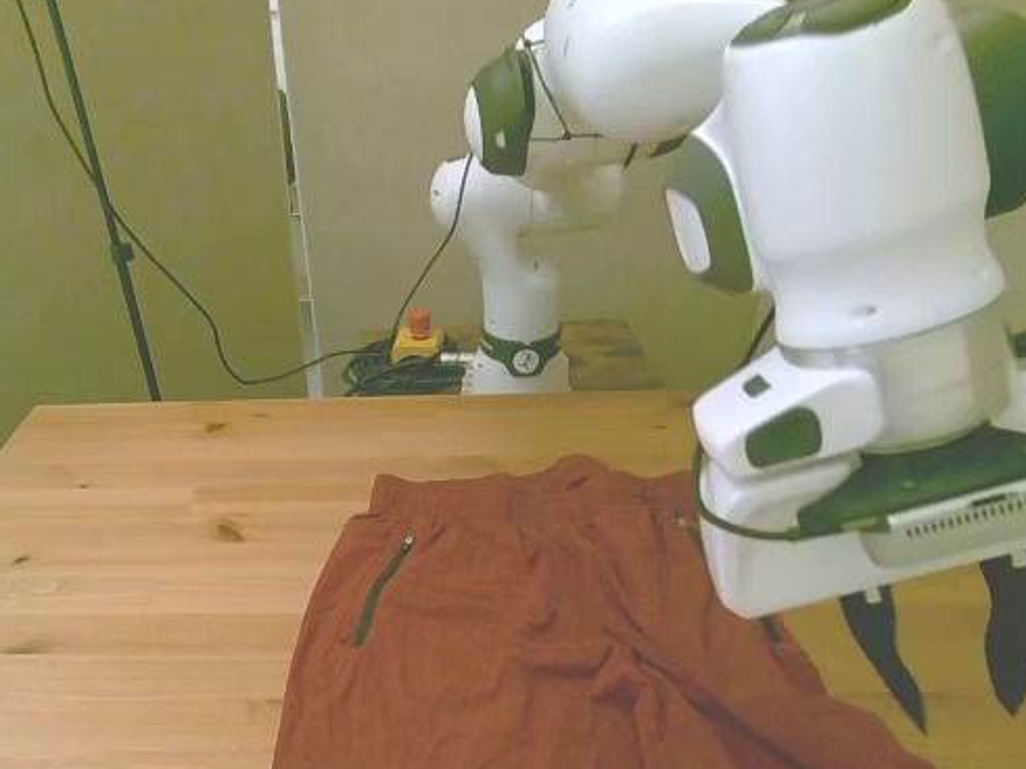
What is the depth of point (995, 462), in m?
0.357
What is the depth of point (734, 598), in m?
0.394
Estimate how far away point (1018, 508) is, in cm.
36.0
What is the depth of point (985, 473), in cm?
35.8
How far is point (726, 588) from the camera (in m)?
0.391
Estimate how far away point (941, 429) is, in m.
0.329
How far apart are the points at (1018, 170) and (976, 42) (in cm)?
6.0
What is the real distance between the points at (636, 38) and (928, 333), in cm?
32.6
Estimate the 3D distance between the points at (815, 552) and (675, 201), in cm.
18.2
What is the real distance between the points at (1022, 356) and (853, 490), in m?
0.087
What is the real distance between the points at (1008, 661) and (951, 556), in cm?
6.8
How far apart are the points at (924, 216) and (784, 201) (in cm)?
4.8
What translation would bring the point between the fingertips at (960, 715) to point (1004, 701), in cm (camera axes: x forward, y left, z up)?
-0.8, -1.6, 1.0
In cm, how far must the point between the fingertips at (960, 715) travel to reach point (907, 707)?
3.4
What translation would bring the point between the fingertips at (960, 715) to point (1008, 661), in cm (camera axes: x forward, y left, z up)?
-2.5, -0.6, 3.4
